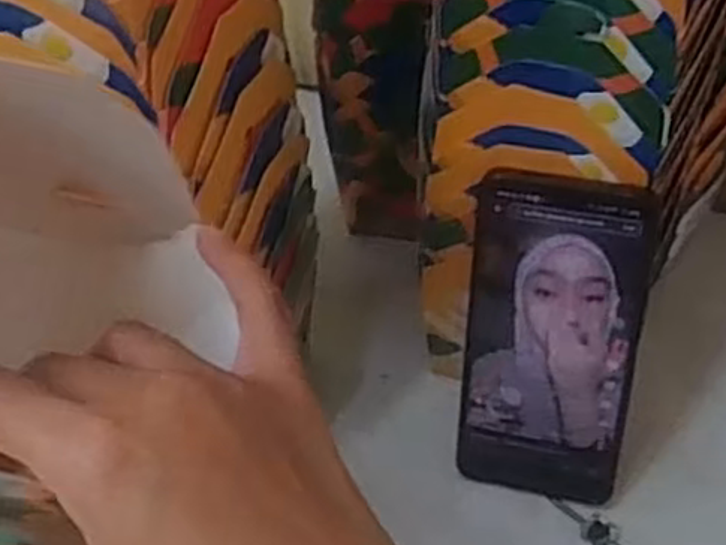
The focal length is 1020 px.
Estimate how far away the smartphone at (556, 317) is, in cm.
47.3
